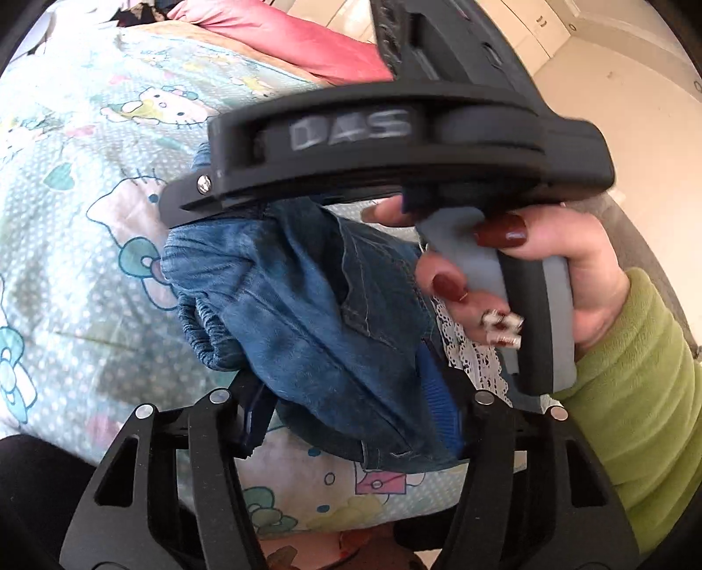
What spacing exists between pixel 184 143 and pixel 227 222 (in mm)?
157

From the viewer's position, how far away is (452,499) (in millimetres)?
146

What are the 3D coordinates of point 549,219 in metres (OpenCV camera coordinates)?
(0.057, -0.018, 0.061)

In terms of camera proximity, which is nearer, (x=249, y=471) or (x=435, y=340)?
(x=249, y=471)

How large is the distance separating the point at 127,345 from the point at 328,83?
709 millimetres

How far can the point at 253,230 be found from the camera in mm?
89

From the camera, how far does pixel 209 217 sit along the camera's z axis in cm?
7.6

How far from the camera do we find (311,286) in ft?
0.319

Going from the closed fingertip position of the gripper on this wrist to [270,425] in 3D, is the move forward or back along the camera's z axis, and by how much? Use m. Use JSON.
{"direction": "back", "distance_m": 0.021}

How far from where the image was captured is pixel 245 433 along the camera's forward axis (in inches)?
2.60

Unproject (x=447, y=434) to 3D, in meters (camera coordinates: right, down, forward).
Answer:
(0.031, 0.049, 0.072)

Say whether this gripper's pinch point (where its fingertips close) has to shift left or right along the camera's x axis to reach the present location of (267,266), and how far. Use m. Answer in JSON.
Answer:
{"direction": "left", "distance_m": 0.028}

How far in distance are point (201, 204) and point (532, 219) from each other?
96 millimetres

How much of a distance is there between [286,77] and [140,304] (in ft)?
1.633

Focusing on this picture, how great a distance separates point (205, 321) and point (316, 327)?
0.042m

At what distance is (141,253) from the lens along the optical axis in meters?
0.105

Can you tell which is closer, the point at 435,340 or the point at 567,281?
the point at 567,281

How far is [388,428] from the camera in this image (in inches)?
4.06

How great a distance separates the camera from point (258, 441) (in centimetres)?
7.3

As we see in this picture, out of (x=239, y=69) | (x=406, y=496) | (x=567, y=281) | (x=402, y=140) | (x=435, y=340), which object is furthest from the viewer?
(x=239, y=69)

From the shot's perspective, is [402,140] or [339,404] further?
[339,404]

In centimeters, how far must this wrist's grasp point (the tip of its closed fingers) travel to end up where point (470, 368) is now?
10.9

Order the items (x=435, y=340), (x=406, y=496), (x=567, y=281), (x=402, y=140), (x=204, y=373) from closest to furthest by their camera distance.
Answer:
(x=402, y=140), (x=567, y=281), (x=204, y=373), (x=406, y=496), (x=435, y=340)

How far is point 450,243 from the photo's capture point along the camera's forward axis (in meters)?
0.087

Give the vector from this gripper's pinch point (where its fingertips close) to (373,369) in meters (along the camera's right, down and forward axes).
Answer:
(0.009, 0.000, -0.030)

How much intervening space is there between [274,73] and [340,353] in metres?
0.520

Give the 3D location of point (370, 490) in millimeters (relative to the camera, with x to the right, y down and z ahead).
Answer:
(11, 119, 119)
